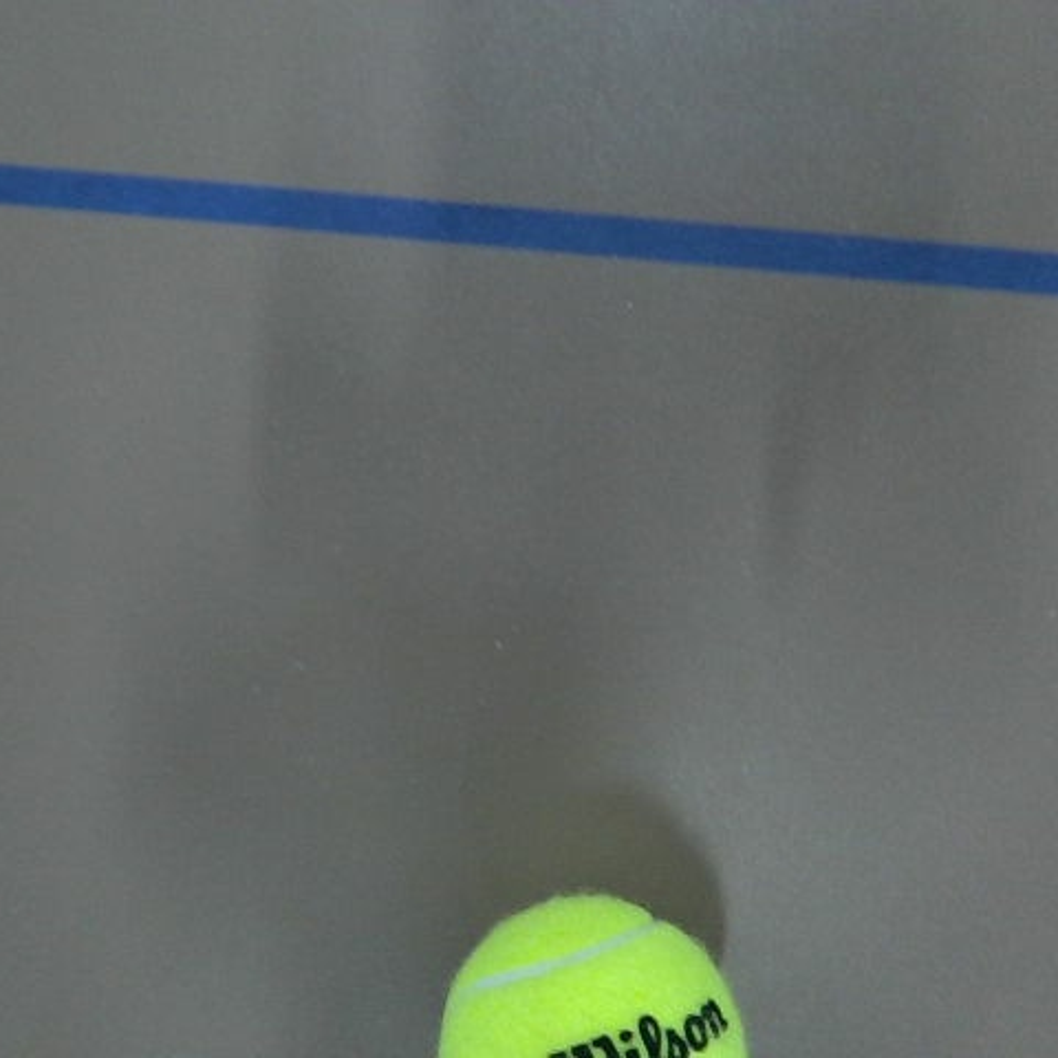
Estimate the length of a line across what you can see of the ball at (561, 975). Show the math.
True size ~ 5.8 cm
Opposite edges: (457, 975), (721, 975)
Size in the image = 721 - 457 = 264 px
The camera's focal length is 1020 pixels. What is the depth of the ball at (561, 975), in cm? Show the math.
Distance = focal length * true size / size in the image = 1020 * 5.8 / 264 = 22.4 cm
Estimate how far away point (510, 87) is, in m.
0.250
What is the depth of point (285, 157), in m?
0.256
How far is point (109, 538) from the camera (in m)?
0.268
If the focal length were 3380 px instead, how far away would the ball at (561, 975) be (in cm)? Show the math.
Distance = focal length * true size / size in the image = 3380 * 5.8 / 264 = 74.3 cm
